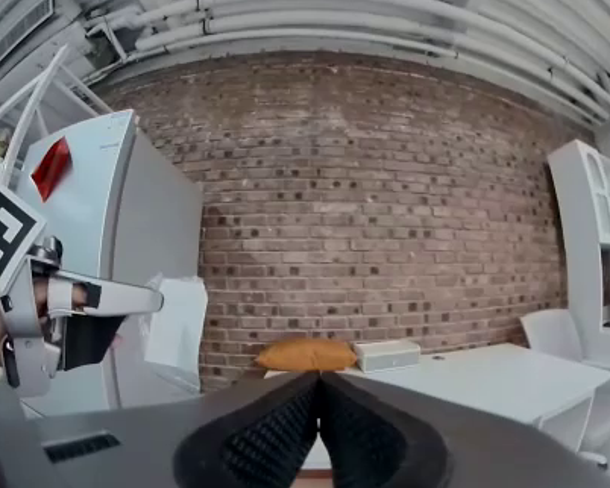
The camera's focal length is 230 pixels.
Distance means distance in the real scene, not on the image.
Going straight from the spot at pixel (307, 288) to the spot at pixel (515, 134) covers 173 centimeters.
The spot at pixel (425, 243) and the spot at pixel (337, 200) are 47 centimeters apart.
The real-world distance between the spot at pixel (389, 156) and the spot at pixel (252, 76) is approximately 94 centimeters.
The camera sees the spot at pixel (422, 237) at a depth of 102 centimeters.
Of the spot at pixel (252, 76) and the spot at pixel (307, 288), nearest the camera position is the spot at pixel (307, 288).
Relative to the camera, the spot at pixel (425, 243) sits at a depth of 102 centimeters.
